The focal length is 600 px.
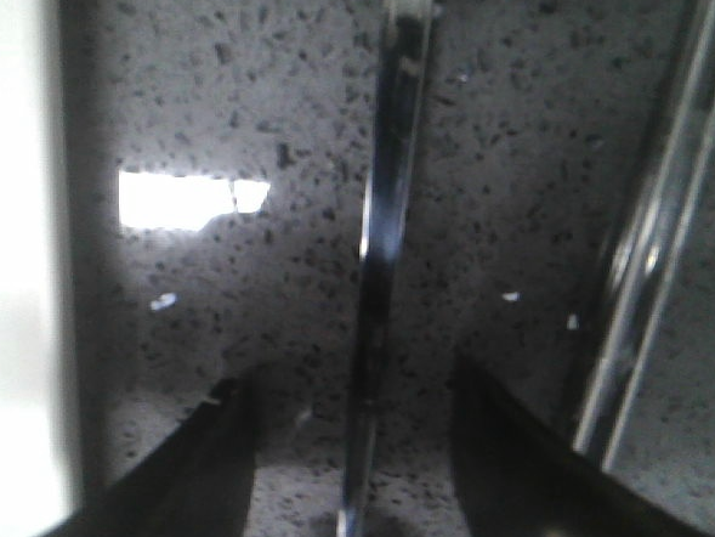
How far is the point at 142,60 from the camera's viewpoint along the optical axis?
0.104m

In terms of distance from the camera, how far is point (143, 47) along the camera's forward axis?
0.339ft

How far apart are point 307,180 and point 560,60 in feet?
0.163

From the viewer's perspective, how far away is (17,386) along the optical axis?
12.1 cm

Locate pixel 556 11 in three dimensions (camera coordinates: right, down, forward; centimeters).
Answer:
(3.4, -4.4, 10.4)

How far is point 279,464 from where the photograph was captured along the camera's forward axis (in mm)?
98

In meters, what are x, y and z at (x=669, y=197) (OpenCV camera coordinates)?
(0.059, -0.013, 0.115)

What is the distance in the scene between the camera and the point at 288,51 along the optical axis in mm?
104

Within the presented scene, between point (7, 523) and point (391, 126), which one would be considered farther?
point (7, 523)

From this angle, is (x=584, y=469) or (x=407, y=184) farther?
(x=407, y=184)

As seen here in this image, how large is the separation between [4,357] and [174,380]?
0.109 feet

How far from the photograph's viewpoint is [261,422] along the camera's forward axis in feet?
0.308

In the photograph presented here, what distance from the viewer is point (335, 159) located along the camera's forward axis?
11.0 cm

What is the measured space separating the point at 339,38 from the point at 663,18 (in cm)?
5.6

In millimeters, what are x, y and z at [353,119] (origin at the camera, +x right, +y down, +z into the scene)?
(-1, -27, 108)

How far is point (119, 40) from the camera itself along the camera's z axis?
0.103 metres

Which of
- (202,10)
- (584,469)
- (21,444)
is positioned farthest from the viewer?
(21,444)

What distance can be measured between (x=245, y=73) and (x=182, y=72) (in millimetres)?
11

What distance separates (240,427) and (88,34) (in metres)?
0.071

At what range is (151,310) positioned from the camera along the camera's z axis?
0.389 ft

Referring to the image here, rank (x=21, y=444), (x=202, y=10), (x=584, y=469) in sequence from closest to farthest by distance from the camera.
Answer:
1. (x=584, y=469)
2. (x=202, y=10)
3. (x=21, y=444)

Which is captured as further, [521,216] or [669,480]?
[669,480]
